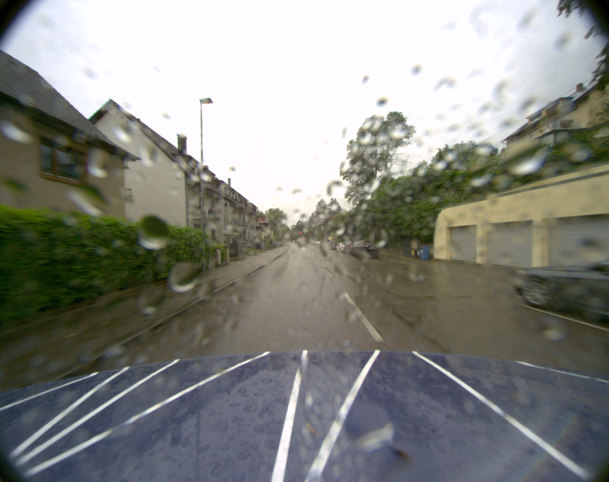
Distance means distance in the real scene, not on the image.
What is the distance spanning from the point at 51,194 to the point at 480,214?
66.6ft

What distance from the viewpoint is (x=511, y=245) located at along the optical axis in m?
10.8

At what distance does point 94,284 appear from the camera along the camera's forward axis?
5.12 m

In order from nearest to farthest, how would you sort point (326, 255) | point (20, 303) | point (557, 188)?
1. point (20, 303)
2. point (557, 188)
3. point (326, 255)

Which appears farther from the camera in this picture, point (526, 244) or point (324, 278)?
point (526, 244)

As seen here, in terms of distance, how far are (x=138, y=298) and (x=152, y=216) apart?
14.2 meters

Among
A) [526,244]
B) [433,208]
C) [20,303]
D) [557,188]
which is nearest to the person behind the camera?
[20,303]

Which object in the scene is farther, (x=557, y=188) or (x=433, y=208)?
(x=433, y=208)

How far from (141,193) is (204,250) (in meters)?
12.1

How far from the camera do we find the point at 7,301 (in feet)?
12.2

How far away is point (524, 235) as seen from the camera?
10239 mm

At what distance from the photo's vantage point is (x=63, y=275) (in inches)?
178

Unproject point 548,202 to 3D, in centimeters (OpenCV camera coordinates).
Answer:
(1015, -168, 893)

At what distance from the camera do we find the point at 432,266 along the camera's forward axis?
1331 cm

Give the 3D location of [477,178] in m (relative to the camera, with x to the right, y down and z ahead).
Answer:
(12.92, -4.83, 16.06)

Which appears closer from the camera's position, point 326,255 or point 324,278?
point 324,278

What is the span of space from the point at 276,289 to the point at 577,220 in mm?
11851

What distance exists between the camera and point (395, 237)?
22.4 metres

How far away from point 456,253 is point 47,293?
1861cm

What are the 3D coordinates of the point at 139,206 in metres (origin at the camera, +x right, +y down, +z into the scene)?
(-13.71, -3.01, 17.63)

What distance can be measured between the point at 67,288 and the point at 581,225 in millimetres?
16194

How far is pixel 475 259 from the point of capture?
13.1m

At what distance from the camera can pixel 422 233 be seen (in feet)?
54.9
